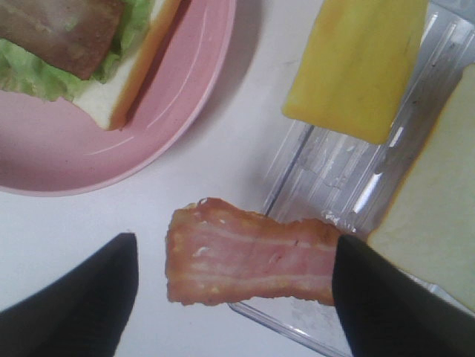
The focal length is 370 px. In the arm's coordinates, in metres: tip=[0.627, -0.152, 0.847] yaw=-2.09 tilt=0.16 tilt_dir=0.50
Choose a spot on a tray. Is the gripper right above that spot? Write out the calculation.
Tray: at (338, 178)
Going straight down, the gripper lands at: (248, 211)
Gap right in the picture ~ 0.047 m
Gap up in the picture ~ -0.004 m
Picture right, in the arm's axes = (cos(yaw), sin(yaw)) = (cos(-2.09), sin(-2.09)) = (-0.496, -0.868)
Picture up, in the arm's axes = (-sin(yaw), cos(yaw)) = (0.868, -0.496)
Move = gap right * picture right + gap up * picture up = 0.047 * (-0.496, -0.868) + (-0.004) * (0.868, -0.496) = (-0.027, -0.039) m
New position = tip + move = (0.627, -0.152) + (-0.027, -0.039) = (0.600, -0.191) m
Distance to move = sqrt((-0.027)**2 + (-0.039)**2) = 0.047 m
Lined up (within 0.02 m)? 0.047 >= 0.02, so no
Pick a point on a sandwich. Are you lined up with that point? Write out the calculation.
Sandwich: at (84, 52)
Going straight down, the gripper lands at: (248, 211)
Gap right in the picture ~ -0.082 m
Gap up in the picture ~ 0.065 m
Picture right, in the arm's axes = (cos(yaw), sin(yaw)) = (cos(-2.09), sin(-2.09)) = (-0.496, -0.868)
Picture up, in the arm's axes = (-sin(yaw), cos(yaw)) = (0.868, -0.496)
Move = gap right * picture right + gap up * picture up = -0.082 * (-0.496, -0.868) + 0.065 * (0.868, -0.496) = (0.097, 0.039) m
New position = tip + move = (0.627, -0.152) + (0.097, 0.039) = (0.724, -0.113) m
Distance to move = sqrt(0.097**2 + 0.039**2) = 0.105 m
Lined up (within 0.02 m)? 0.105 >= 0.02, so no
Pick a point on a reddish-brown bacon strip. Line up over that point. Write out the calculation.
Reddish-brown bacon strip: at (230, 254)
Going straight down, the gripper lands at: (248, 211)
Gap right in the picture ~ -0.007 m
Gap up in the picture ~ -0.019 m
Picture right, in the arm's axes = (cos(yaw), sin(yaw)) = (cos(-2.09), sin(-2.09)) = (-0.496, -0.868)
Picture up, in the arm's axes = (-sin(yaw), cos(yaw)) = (0.868, -0.496)
Move = gap right * picture right + gap up * picture up = -0.007 * (-0.496, -0.868) + (-0.019) * (0.868, -0.496) = (-0.013, 0.015) m
New position = tip + move = (0.627, -0.152) + (-0.013, 0.015) = (0.614, -0.137) m
Distance to move = sqrt((-0.013)**2 + 0.015**2) = 0.01985 m
Lined up to begin with (within 0.02 m)? 0.01985 < 0.02, so yes
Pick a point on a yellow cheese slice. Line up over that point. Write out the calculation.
Yellow cheese slice: at (361, 50)
Going straight down, the gripper lands at: (248, 211)
Gap right in the picture ~ 0.045 m
Gap up in the picture ~ 0.067 m
Picture right, in the arm's axes = (cos(yaw), sin(yaw)) = (cos(-2.09), sin(-2.09)) = (-0.496, -0.868)
Picture up, in the arm's axes = (-sin(yaw), cos(yaw)) = (0.868, -0.496)
Move = gap right * picture right + gap up * picture up = 0.045 * (-0.496, -0.868) + 0.067 * (0.868, -0.496) = (0.036, -0.072) m
New position = tip + move = (0.627, -0.152) + (0.036, -0.072) = (0.663, -0.224) m
Distance to move = sqrt(0.036**2 + (-0.072)**2) = 0.080 m
Lined up to begin with (within 0.02 m)? 0.080 >= 0.02, so no
